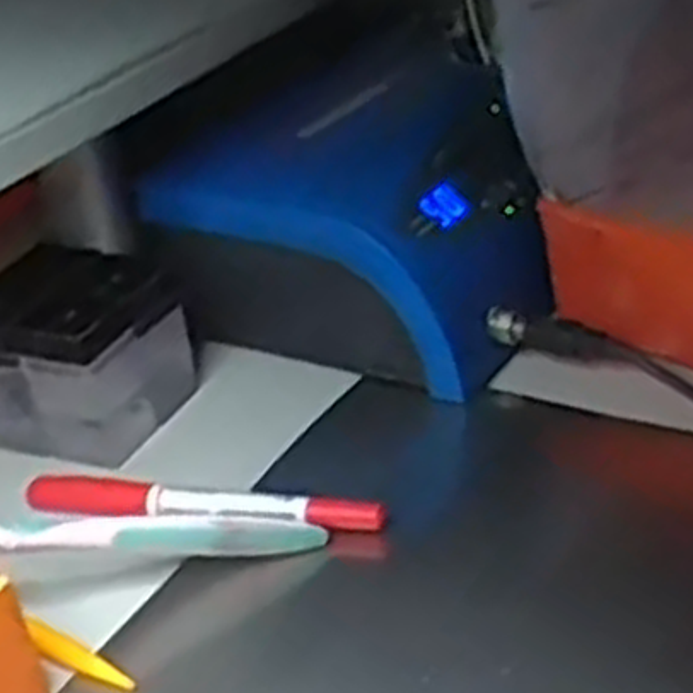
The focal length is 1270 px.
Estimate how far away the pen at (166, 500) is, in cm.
47.0
